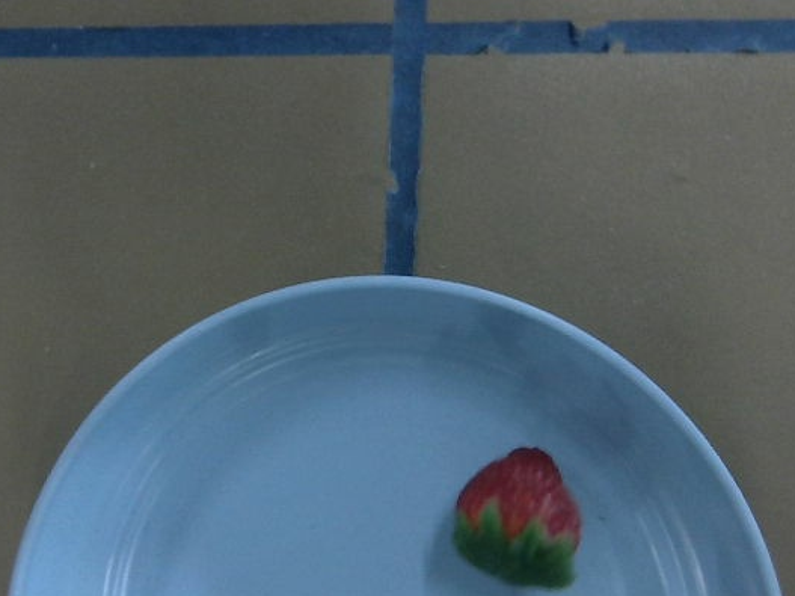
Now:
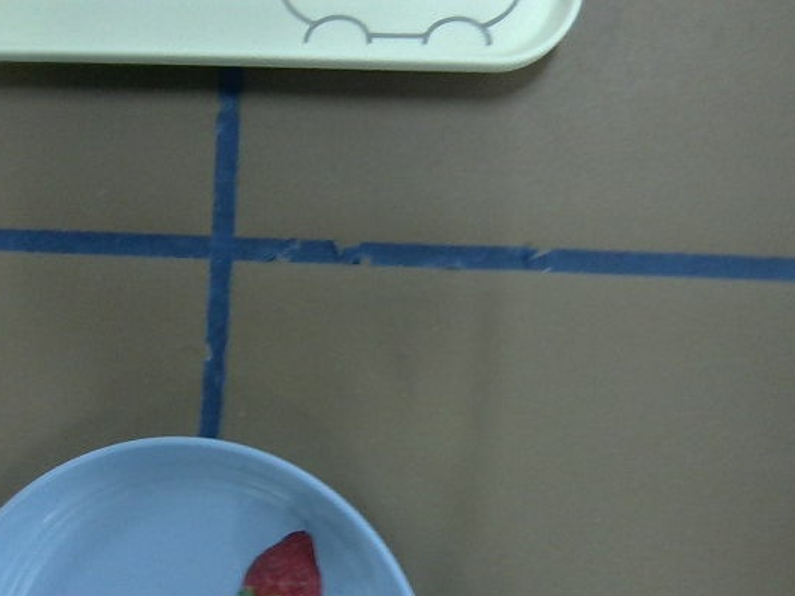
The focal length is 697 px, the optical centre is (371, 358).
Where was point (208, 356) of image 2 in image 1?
[394, 188]
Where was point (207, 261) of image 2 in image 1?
[389, 58]
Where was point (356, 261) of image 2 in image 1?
[604, 48]
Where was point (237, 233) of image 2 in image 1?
[430, 16]
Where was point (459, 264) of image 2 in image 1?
[756, 46]
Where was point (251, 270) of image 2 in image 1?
[451, 67]
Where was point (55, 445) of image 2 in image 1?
[180, 318]
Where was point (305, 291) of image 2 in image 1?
[531, 92]
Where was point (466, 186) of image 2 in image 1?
out of view
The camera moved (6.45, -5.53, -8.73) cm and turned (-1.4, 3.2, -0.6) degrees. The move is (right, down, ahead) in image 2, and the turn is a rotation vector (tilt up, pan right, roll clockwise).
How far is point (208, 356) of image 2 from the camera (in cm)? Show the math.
Match in image 1: (394, 188)
Lens distortion: small
Without the rotation = (394, 188) rotated by (1.4, -3.2, 0.6) degrees = (357, 170)
Parallax in y = 170 - 356 = -186 px
Pixels from centre = 170 - 358 = -188 px
Depth = (focal length · move down - pixels from centre · move ahead) / parallax = (697 · (-5.53) - (-188) · (-8.73)) / (-186) = (-3854.41 - 1641.24) / (-186) = -5495.65 / (-186) = 29.5 cm
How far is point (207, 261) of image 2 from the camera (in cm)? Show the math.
Match in image 1: (389, 58)
Lens distortion: small
Without the rotation = (389, 58) rotated by (1.4, -3.2, 0.6) degrees = (353, 38)
Parallax in y = 38 - 261 = -223 px
Pixels from centre = 38 - 358 = -320 px
Depth = (focal length · move down - pixels from centre · move ahead) / parallax = (697 · (-5.53) - (-320) · (-8.73)) / (-223) = (-3854.41 - 2793.6) / (-223) = -6648.01 / (-223) = 29.8 cm
